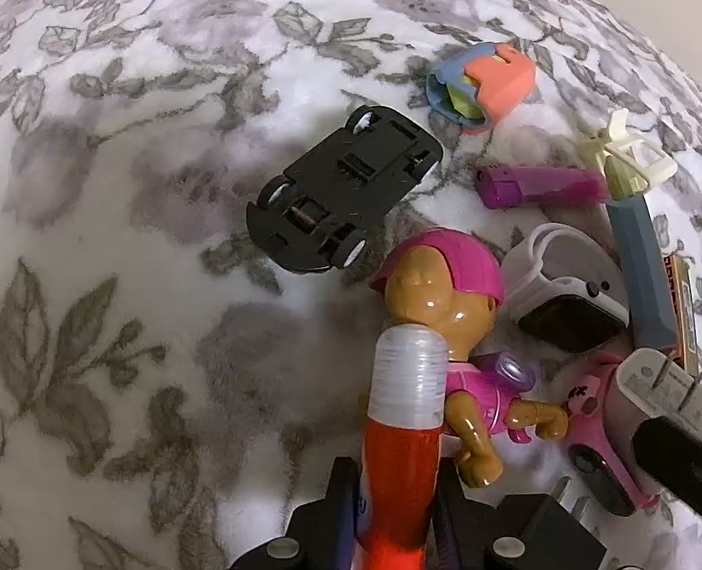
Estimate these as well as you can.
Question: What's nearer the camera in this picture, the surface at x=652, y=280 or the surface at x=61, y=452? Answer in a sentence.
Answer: From the camera's viewpoint, the closer of the surface at x=652, y=280 and the surface at x=61, y=452 is the surface at x=61, y=452.

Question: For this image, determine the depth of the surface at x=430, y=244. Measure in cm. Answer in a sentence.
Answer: Relative to the camera, the surface at x=430, y=244 sits at a depth of 11.6cm.

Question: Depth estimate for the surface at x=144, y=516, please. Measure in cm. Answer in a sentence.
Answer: In this image, the depth of the surface at x=144, y=516 is roughly 10.1cm.

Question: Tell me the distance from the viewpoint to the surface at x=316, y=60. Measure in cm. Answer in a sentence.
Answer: The range from the camera to the surface at x=316, y=60 is 18.6cm.

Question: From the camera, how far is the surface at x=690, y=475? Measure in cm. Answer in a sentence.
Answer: Relative to the camera, the surface at x=690, y=475 sits at a depth of 8.1cm.

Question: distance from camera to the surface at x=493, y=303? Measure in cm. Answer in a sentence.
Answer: Seen from the camera, the surface at x=493, y=303 lies at a depth of 11.5cm.

